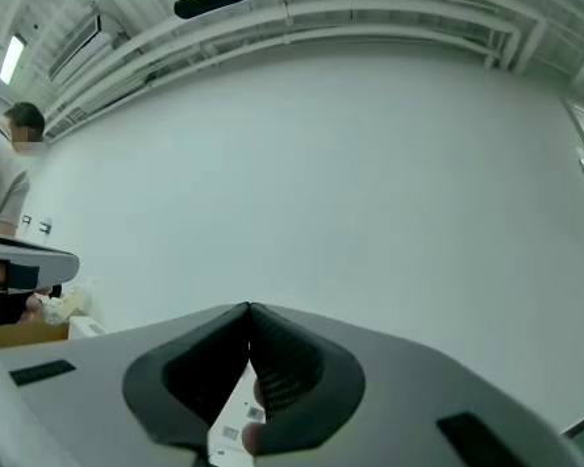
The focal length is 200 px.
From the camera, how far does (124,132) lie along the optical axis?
117.6 centimetres

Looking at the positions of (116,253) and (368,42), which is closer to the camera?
(116,253)

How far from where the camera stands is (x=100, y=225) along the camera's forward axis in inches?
36.49

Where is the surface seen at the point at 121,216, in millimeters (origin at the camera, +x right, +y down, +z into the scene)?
(-1005, -79, 908)

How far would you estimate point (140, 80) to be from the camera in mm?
1142

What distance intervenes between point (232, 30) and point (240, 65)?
0.30m

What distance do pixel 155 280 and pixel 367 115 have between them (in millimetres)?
1253

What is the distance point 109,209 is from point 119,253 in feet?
1.21

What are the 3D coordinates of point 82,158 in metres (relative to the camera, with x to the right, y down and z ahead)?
(-2.123, -0.726, 1.236)

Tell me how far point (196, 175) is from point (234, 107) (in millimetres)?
494

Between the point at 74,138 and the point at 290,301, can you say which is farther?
the point at 74,138

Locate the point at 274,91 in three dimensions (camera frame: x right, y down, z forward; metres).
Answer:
(-0.076, -0.820, 0.973)

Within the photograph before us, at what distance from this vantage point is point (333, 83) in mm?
919

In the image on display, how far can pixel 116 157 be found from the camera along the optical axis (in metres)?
1.09

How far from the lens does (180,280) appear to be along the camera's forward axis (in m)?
0.75

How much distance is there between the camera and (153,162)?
98.3 centimetres

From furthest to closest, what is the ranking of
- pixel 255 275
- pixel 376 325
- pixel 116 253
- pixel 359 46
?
pixel 359 46 > pixel 116 253 > pixel 255 275 > pixel 376 325

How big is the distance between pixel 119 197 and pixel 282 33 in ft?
5.00

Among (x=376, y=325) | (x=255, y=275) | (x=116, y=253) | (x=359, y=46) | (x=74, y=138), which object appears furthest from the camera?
(x=74, y=138)

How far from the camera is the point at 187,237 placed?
0.80 meters

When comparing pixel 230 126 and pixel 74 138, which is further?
pixel 74 138

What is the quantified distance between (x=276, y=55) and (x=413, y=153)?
45.30 inches

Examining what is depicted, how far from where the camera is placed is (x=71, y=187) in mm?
1144
